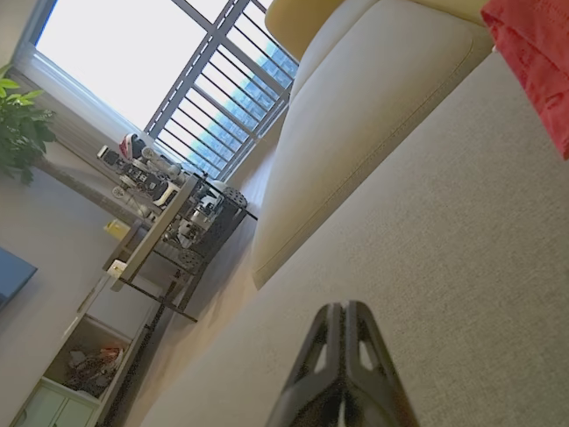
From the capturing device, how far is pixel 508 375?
0.550 ft

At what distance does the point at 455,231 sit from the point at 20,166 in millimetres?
3803

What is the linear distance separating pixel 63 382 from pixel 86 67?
2.788m

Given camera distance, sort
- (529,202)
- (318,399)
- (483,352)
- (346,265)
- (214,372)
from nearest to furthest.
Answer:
1. (318,399)
2. (483,352)
3. (529,202)
4. (346,265)
5. (214,372)

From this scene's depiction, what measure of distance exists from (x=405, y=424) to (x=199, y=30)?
4272 millimetres

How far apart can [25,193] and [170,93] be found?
1467mm

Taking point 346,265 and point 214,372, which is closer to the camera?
point 346,265

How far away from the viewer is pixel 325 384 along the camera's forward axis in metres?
0.076

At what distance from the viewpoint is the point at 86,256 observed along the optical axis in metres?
3.458

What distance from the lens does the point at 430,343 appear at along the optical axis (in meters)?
0.214

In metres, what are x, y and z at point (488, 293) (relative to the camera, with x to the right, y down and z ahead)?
(0.102, 0.039, 0.203)

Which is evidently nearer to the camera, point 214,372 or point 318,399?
point 318,399

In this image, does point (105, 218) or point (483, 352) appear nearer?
point (483, 352)

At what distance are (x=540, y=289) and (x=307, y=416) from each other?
156mm

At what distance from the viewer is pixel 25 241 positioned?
3224 millimetres

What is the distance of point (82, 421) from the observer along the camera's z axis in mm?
2204

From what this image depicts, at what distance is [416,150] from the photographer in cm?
38.8

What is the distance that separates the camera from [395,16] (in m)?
1.077

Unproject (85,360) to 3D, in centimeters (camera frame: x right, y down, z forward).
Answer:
(-122.5, 91.4, 272.3)

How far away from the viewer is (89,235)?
363.2 centimetres

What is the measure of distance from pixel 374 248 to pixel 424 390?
13.9 cm

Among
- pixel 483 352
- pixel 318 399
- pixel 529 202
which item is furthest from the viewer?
pixel 529 202

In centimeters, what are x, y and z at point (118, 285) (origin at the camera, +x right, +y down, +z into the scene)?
(-88.2, 39.3, 241.1)
